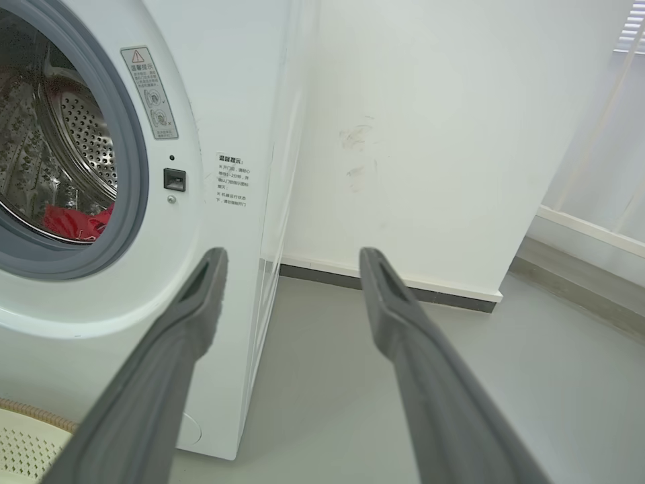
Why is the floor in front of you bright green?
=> The floor isn't bright green; it's a plain grey.
what depth is the point at [471, 65] at
=> approximately 30.7 inches
Of the point at [166, 167] and the white wall seen at [430, 134], which one is farther from the camera?
=> the white wall seen at [430, 134]
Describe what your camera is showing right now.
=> A white front-loading washing machine stands on the left, with something red inside its metal drum and part of a pale basket below it. To its right is a smudged white wall or panel above a smooth grey floor. Your two grey gripper fingers reach in from the bottom of the view.
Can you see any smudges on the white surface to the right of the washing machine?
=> Yes, there are some brownish smudges on it.
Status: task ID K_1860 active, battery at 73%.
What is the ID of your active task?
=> The active task ID is K_1860.
